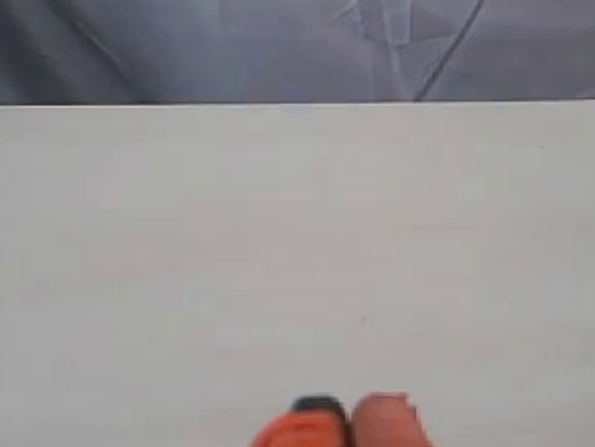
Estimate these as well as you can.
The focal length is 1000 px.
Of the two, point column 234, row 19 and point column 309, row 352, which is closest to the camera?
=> point column 309, row 352
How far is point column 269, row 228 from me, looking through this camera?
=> 54.8 cm
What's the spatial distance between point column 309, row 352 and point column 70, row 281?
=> 13.4 cm
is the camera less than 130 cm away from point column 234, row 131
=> yes
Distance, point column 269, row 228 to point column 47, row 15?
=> 46.4 cm
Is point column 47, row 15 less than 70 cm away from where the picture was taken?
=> no
